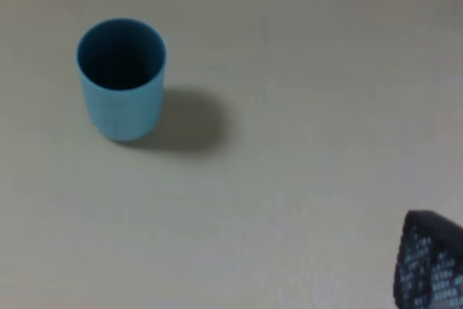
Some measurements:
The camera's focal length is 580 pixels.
the cup at pixel [122, 54] camera distance = 50.8 centimetres.
breadth of the cup at pixel [122, 54] = 6.4 centimetres.
